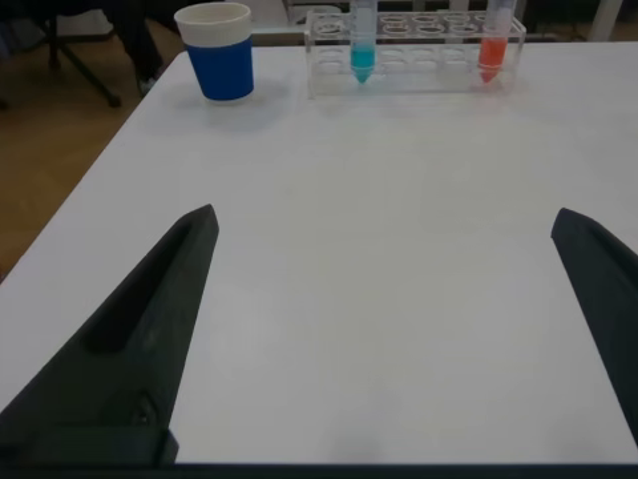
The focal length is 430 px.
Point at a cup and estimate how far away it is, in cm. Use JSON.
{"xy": [215, 24], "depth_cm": 42.5}
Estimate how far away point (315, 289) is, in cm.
29.5
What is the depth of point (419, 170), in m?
0.40
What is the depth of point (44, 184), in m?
1.64
